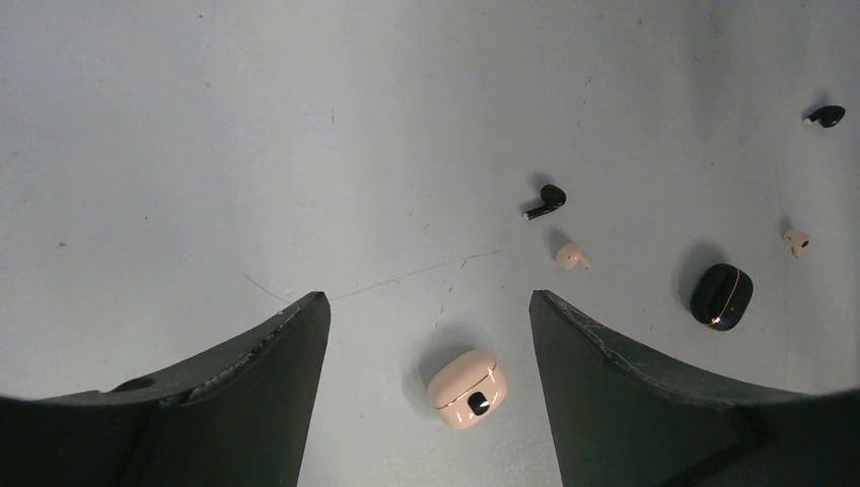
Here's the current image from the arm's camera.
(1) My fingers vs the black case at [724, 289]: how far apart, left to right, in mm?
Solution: 233 millimeters to the right
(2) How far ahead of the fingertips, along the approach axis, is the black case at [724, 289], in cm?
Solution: 11.2 centimeters
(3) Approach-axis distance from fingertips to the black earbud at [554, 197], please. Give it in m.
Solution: 0.137 meters
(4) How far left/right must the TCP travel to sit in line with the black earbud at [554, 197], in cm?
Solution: 8.5 centimeters to the right
